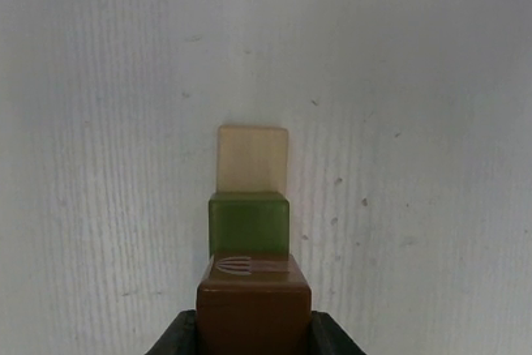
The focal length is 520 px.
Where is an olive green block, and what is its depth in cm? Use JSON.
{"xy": [249, 225], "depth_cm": 18.8}
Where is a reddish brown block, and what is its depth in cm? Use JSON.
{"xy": [252, 338], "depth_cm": 13.2}
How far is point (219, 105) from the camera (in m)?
0.220
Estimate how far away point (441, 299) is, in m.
0.246
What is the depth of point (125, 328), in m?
0.236
